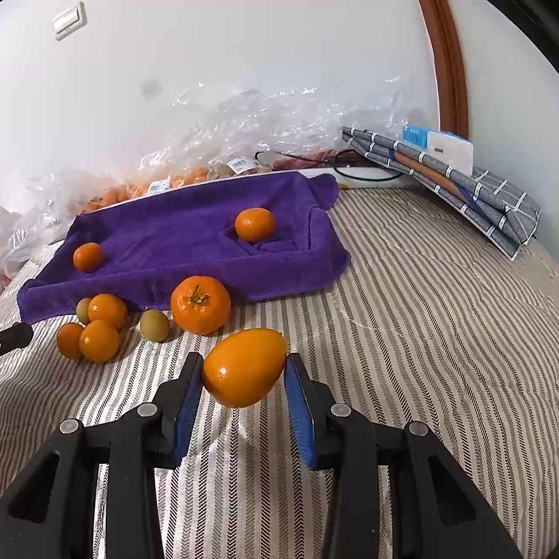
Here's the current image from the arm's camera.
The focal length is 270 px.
Operator: Edge to edge, how wide is the oval orange fruit at pixel x=244, y=365, in meters?
Robot: 0.04 m
Operator: How far does the oval orange fruit at pixel x=244, y=365 lie from the point of view of this shot, in meters?
Robot: 0.10 m
Operator: How about the small orange at pixel x=254, y=225, does it exceed 0.018 m across? (yes/no)
Robot: yes
Operator: Depth to the small orange at pixel x=254, y=225, please. (in meters)
Robot: 0.25 m
